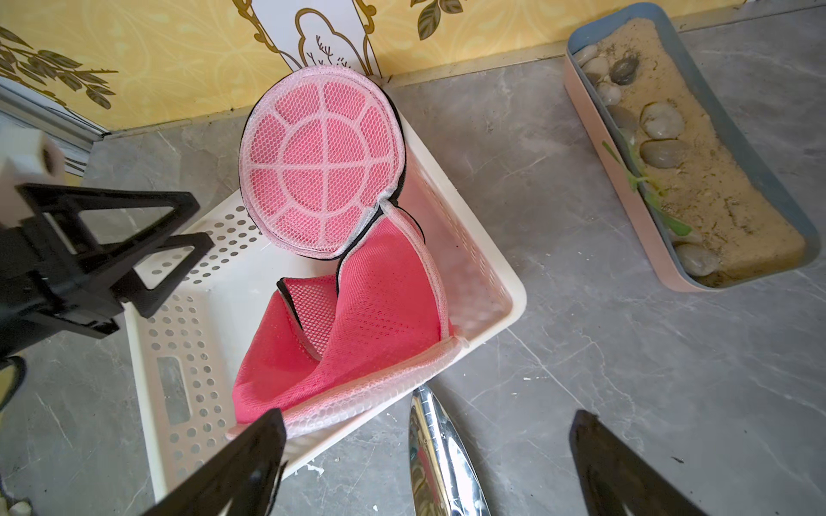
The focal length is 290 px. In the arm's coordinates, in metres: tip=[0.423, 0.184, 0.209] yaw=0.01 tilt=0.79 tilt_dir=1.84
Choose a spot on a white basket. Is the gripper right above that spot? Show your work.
White basket: pixel (179, 357)
Spot straight below the gripper: (474, 379)
Error right in the image: about -0.316 m
Error up in the image: about 0.014 m
Image right, in the arm's axes = (cos(yaw), sin(yaw)) = (cos(0.01), sin(0.01)) = (1.000, 0.010)
Image up, in the arm's axes = (-sin(yaw), cos(yaw)) = (-0.010, 1.000)
Move = error right * image right + error up * image up = -0.316 * (1.000, 0.010) + 0.014 * (-0.010, 1.000) = (-0.316, 0.011) m
New position = tip + move = (0.423, 0.184) + (-0.316, 0.011) = (0.107, 0.195) m
Distance to move = sqrt((-0.316)^2 + 0.011^2) = 0.316 m
Lined up (within 0.02 m)? 0.316 >= 0.02, so no
